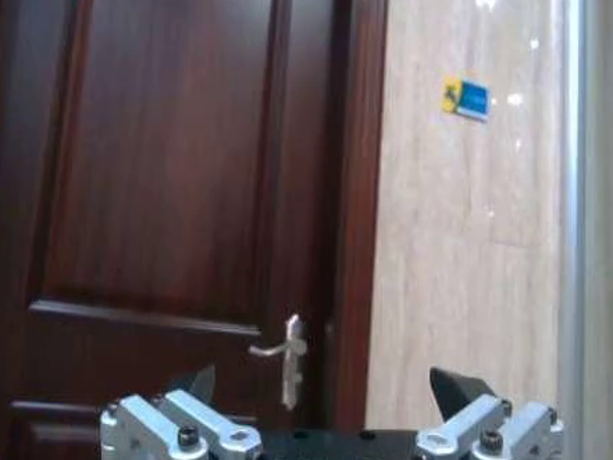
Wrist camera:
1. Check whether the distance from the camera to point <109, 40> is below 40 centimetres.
no
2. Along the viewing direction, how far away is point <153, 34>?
approximately 92.3 centimetres
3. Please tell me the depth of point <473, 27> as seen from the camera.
approximately 106.6 centimetres
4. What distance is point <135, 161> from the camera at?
approximately 89.0 centimetres
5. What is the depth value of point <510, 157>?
approximately 106.7 centimetres
